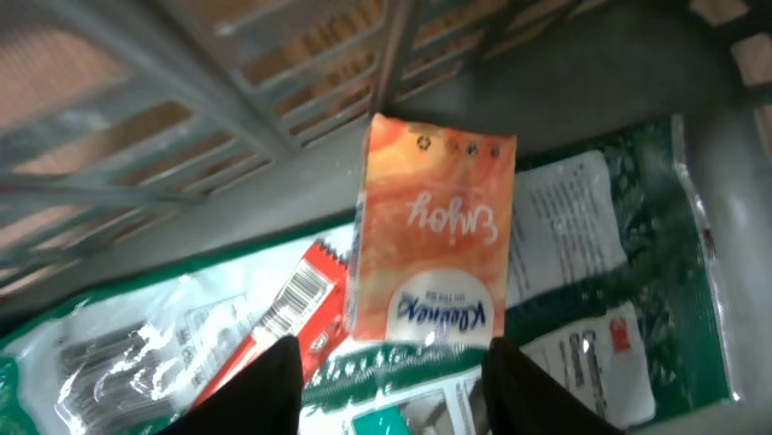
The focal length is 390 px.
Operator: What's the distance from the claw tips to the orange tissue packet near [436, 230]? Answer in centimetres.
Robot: Roughly 4.5 centimetres.
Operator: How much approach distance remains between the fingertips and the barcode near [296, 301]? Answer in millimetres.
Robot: Something like 46 millimetres.
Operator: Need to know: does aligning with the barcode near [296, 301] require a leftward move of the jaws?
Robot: yes
